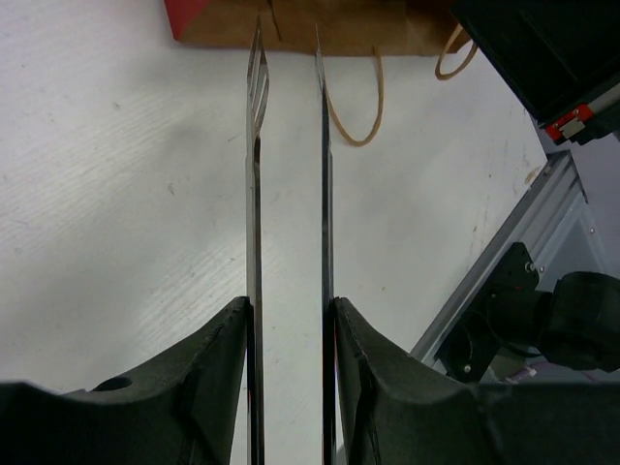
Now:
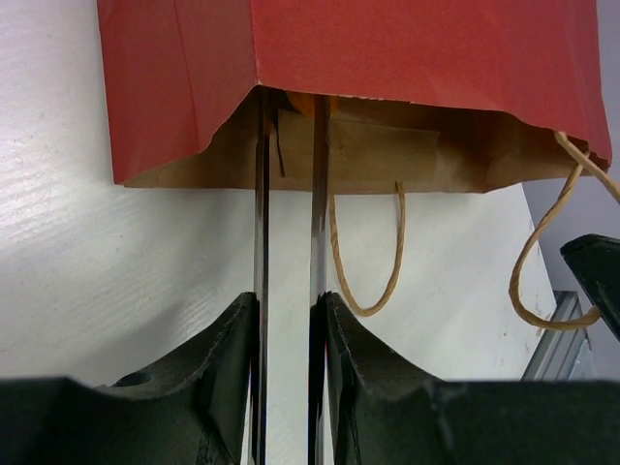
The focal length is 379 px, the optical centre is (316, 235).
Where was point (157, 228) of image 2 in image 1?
[204, 71]
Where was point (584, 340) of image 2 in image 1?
[580, 193]
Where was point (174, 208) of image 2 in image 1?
[213, 59]
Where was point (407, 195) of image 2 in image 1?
[383, 57]
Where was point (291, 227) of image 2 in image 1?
[292, 75]
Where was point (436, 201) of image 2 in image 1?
[411, 62]
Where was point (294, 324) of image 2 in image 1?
[302, 141]
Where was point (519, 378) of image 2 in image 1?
[508, 214]
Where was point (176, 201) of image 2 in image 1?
[214, 55]
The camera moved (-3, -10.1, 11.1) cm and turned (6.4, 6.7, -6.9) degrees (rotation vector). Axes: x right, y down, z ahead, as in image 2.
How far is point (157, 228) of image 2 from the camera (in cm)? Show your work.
In image 1: (204, 71)
Lens distortion: small
Without the rotation = (204, 71) rotated by (-6.4, -6.7, 6.9) degrees = (178, 99)
Parallax in y = 99 - 228 = -129 px
Pixels from centre = 99 - 235 = -136 px
Depth = (focal length × move down - pixels from centre × move ahead) / parallax = (379 × (-10.1) - (-136) × 11.1) / (-129) = (-3827.9 - (-1509.6)) / (-129) = -2318.3 / (-129) = 18.0 cm
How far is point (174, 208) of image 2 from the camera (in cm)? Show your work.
In image 1: (213, 59)
Lens distortion: small
Without the rotation = (213, 59) rotated by (-6.4, -6.7, 6.9) degrees = (189, 90)
Parallax in y = 90 - 208 = -118 px
Pixels from centre = 90 - 235 = -145 px
Depth = (focal length × move down - pixels from centre × move ahead) / parallax = (379 × (-10.1) - (-145) × 11.1) / (-118) = (-3827.9 - (-1609.5)) / (-118) = -2218.4 / (-118) = 18.8 cm
